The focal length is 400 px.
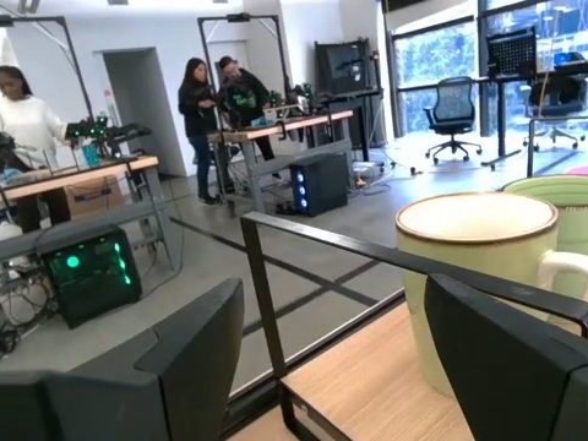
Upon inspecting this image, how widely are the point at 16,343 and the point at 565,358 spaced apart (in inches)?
109.77

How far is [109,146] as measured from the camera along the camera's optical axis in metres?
2.823

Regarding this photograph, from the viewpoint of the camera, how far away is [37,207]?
103.66 inches

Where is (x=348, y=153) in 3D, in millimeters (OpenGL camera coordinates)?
(513, 627, -3741)

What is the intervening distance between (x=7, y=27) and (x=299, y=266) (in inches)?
143.77

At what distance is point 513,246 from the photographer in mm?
211

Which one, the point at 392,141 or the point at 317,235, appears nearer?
the point at 317,235

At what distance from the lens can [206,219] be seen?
3.953 metres

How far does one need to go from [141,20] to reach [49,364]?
4117 millimetres

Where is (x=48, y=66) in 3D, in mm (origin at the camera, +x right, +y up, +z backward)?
(-2467, 1544, -3971)

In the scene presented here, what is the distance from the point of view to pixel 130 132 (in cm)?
277.3

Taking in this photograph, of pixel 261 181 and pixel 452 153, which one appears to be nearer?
pixel 261 181

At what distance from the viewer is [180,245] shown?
3.354 meters

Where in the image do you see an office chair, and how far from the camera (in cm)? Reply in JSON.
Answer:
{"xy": [453, 109], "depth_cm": 462.1}

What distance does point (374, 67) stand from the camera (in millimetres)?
4327

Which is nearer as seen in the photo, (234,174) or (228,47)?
(234,174)

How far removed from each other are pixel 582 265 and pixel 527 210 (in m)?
0.058

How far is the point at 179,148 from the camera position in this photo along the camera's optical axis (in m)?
5.029
